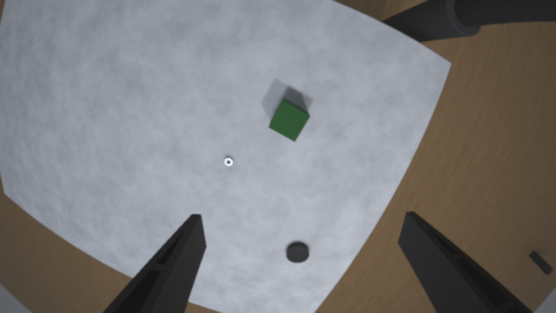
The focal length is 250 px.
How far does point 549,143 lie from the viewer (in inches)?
38.82

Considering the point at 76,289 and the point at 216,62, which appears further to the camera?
the point at 76,289

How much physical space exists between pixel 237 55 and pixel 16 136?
69.4cm

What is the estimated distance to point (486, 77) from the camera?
2.989 ft

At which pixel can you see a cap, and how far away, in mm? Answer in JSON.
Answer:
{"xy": [297, 252], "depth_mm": 479}

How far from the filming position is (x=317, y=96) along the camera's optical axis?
0.390 metres

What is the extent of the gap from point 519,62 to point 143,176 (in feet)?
5.706

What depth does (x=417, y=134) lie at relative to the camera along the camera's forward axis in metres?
0.403

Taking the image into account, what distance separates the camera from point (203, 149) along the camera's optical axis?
42.9 centimetres

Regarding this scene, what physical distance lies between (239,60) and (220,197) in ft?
0.817

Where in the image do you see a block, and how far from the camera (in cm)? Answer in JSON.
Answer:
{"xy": [289, 120], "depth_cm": 36.1}

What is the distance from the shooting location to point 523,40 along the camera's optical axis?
808mm

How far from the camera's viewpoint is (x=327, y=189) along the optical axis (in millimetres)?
445

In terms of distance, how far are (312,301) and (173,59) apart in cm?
61.2

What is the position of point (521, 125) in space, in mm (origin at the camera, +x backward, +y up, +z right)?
(-972, 181, 1431)

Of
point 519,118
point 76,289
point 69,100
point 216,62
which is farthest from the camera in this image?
point 76,289

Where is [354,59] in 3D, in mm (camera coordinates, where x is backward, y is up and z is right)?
(-367, 154, 123)

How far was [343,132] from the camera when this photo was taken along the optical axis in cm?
40.9

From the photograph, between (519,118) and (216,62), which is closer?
(216,62)
